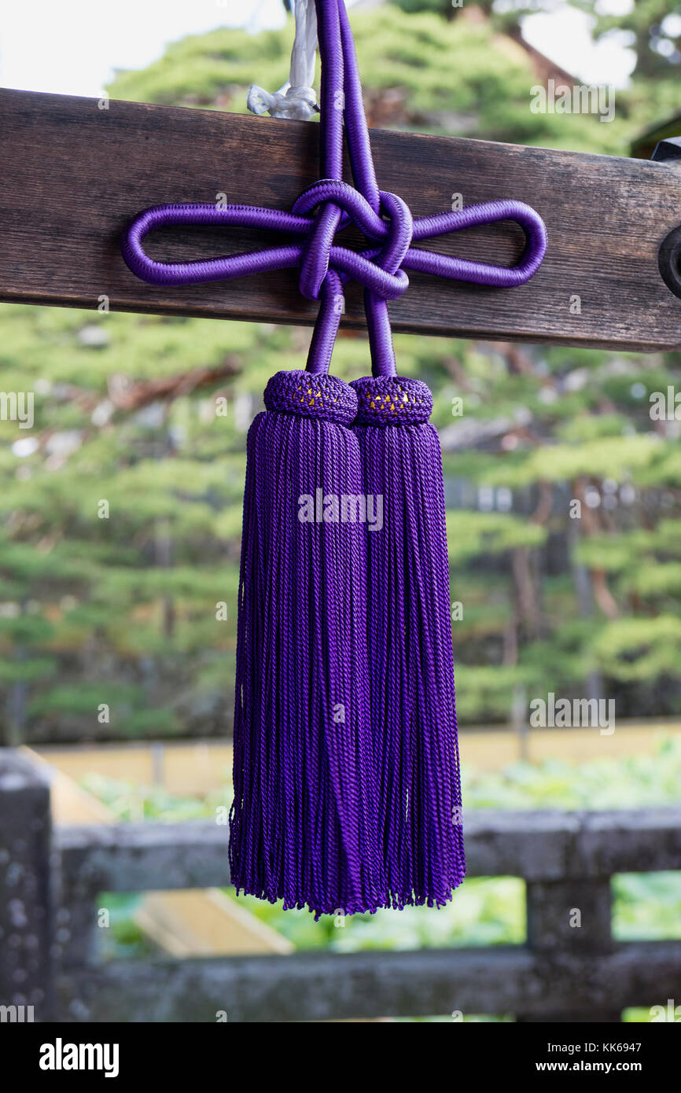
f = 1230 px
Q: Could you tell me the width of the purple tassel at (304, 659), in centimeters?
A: Close to 6.0 centimeters.
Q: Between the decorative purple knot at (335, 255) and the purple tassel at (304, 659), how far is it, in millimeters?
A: About 202 millimeters apart.
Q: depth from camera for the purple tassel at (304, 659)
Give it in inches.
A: The depth is 22.5 inches.
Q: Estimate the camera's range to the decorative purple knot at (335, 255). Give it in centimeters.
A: 61.0 centimeters.
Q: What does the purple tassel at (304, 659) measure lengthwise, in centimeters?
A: My estimate is 25.3 centimeters.
